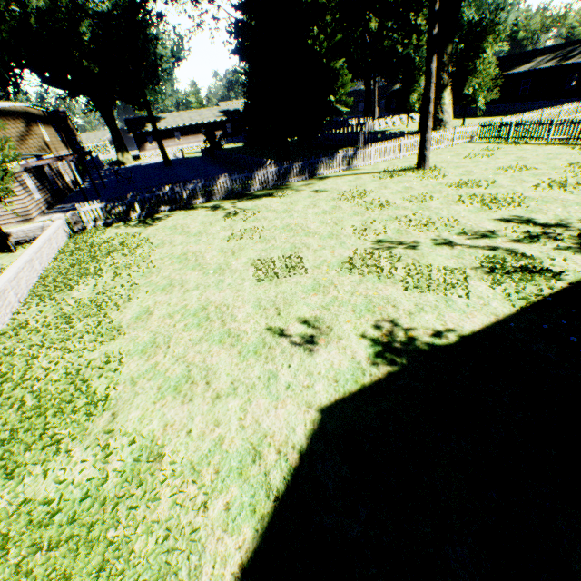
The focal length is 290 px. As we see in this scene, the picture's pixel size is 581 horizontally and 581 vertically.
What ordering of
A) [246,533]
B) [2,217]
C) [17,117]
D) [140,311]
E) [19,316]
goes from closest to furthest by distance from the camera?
[246,533]
[140,311]
[19,316]
[2,217]
[17,117]

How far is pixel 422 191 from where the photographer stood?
13.2 metres

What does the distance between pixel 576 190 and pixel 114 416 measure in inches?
619

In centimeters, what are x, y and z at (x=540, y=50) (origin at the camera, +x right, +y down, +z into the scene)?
(3234, -3105, 3756)

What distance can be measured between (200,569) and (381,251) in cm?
763

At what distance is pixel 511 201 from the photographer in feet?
34.4

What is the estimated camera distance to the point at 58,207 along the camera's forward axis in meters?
21.8

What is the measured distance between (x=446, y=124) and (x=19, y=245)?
33.3 metres

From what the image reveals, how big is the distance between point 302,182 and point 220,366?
1544cm

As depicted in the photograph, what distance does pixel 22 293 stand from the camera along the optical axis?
28.8ft

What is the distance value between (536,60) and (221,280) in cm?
5100

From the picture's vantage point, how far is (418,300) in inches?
245

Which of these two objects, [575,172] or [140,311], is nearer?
[140,311]

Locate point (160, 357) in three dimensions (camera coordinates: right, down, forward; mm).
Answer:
(-2577, 1320, 5746)

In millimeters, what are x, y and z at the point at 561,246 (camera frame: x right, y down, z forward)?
(6898, -1121, 7395)

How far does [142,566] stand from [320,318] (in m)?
4.44

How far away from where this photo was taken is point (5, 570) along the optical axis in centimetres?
311

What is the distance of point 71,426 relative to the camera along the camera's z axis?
177 inches

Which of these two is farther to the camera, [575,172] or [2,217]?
[2,217]

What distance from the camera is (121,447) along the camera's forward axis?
4.11 metres

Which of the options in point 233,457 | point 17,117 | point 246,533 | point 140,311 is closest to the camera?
point 246,533

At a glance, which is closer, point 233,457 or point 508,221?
point 233,457

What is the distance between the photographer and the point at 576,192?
34.7 ft
